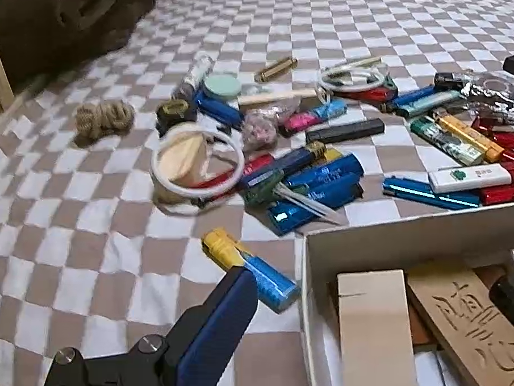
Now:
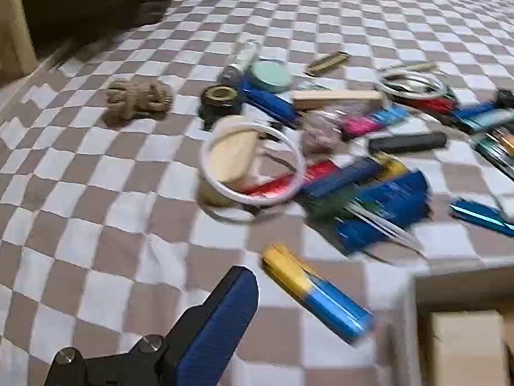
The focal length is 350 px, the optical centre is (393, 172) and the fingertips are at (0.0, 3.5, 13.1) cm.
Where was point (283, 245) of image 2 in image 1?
[222, 230]
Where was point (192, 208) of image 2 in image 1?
[149, 208]
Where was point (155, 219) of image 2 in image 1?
[117, 220]
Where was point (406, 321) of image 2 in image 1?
[303, 280]
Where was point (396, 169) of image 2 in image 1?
[330, 156]
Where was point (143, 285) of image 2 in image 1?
[106, 274]
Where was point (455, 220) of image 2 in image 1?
[386, 197]
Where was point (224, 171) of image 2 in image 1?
[172, 171]
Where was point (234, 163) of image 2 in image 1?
[181, 164]
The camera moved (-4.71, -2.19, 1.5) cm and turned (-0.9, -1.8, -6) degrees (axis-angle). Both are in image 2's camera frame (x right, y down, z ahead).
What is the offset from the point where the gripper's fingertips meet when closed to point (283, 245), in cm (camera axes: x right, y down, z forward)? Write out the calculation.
Match in image 1: (222, 230)
Lens distortion: too large to triangulate
Estimated depth ≈ 22.2 cm
Right of the camera ≈ -7.4 cm
Down from the camera ≈ 4.9 cm
Offset = (right, down, depth) - fingertips = (-7.4, 4.9, 22.2) - (0.0, 3.5, 13.1) = (-7.4, 1.4, 9.1) cm
If I closed now, would that point be between the fingertips? no
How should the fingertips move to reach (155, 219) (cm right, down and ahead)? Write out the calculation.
Match in image 1: (117, 220)
Lens distortion: too large to triangulate
Estimated depth ≈ 20.8 cm
Right of the camera ≈ -17.2 cm
Down from the camera ≈ 3.4 cm
Offset = (right, down, depth) - fingertips = (-17.2, 3.4, 20.8) - (0.0, 3.5, 13.1) = (-17.2, -0.1, 7.7) cm
If I closed now, would that point be between the fingertips? no
